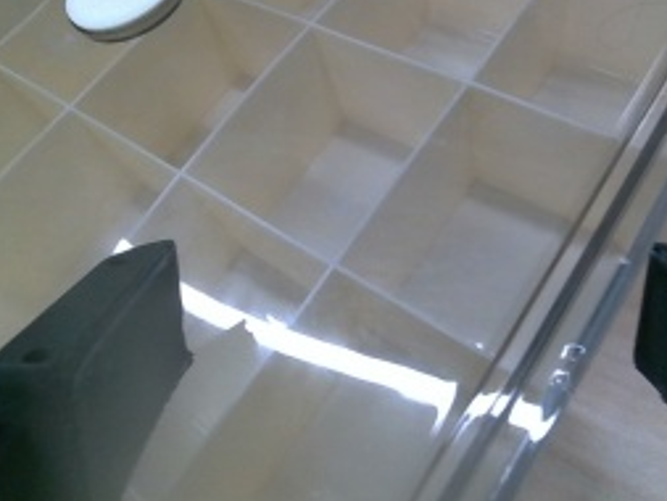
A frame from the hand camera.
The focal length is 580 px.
> How far into the scene is the point at <354, 444>, counting from the camera?
Approximately 6.7 in
> How far into the scene is the point at <296, 88>, counting from the camera?
Approximately 7.3 in
> How far into the scene is the point at <467, 69>, counting from the camera?
Approximately 8.5 in
